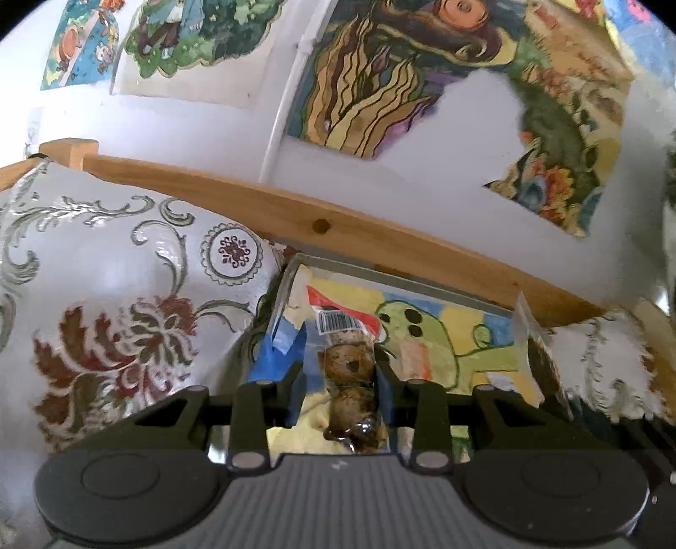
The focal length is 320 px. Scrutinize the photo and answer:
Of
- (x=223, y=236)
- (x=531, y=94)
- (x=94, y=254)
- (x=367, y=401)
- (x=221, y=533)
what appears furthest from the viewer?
(x=531, y=94)

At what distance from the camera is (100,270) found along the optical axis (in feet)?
0.657

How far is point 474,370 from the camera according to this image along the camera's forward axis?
0.353 m

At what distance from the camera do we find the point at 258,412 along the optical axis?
3.20 inches

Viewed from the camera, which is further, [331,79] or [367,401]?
[331,79]

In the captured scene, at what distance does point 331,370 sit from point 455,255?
29.5cm

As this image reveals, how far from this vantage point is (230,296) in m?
0.273

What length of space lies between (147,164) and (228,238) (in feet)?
0.593

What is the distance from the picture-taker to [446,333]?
1.262 feet

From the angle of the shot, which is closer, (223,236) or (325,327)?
(325,327)

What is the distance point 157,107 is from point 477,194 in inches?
19.23

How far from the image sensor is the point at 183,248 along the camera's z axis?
25.6cm

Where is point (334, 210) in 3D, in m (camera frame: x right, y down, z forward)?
(-0.008, -0.098, 0.361)

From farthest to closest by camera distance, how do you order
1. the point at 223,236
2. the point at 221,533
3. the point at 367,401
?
1. the point at 223,236
2. the point at 367,401
3. the point at 221,533

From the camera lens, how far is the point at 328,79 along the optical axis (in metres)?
0.337

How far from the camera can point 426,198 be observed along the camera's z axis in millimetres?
415

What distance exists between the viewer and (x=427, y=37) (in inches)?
11.95

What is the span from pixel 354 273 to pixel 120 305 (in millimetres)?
269

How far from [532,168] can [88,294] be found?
1.849 feet

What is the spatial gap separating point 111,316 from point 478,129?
18.81 inches

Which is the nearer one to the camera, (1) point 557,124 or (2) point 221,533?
(2) point 221,533

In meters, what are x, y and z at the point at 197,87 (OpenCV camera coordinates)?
(-0.199, -0.286, 0.333)

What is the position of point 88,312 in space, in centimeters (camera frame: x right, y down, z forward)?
(-19.6, 1.5, 18.6)
